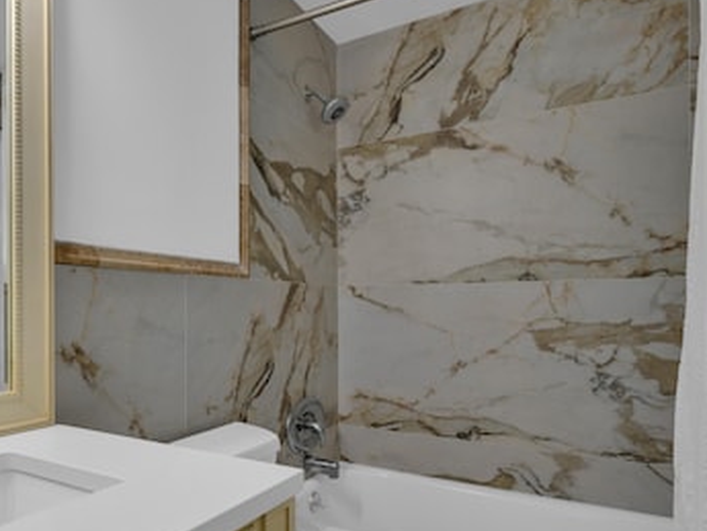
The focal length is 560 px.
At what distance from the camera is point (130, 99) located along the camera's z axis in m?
1.30

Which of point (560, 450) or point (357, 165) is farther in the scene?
point (357, 165)

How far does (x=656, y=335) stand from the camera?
194 cm

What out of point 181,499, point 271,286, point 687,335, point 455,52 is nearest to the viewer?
point 181,499

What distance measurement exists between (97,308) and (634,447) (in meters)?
1.70

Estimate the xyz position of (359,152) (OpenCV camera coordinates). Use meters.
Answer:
(0.00, -0.46, 2.41)

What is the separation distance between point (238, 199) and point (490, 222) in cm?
95

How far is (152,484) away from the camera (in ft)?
2.27

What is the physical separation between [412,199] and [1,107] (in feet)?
5.15

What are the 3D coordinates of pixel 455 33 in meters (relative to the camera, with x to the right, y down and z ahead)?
(0.35, -0.85, 2.27)

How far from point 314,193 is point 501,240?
0.71m

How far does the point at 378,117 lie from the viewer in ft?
7.81

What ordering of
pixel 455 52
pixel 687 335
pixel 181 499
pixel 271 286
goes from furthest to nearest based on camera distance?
1. pixel 455 52
2. pixel 271 286
3. pixel 687 335
4. pixel 181 499

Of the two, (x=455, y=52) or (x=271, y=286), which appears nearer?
(x=271, y=286)

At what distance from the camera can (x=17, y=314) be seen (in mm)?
979

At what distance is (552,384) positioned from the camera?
6.74 ft

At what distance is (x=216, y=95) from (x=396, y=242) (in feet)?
3.17

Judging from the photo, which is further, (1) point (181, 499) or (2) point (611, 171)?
(2) point (611, 171)

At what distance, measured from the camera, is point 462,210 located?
2.21 metres

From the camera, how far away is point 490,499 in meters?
1.94

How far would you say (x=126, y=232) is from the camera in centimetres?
127

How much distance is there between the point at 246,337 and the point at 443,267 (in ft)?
2.77

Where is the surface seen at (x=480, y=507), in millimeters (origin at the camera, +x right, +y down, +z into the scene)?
(413, 820, 1947)
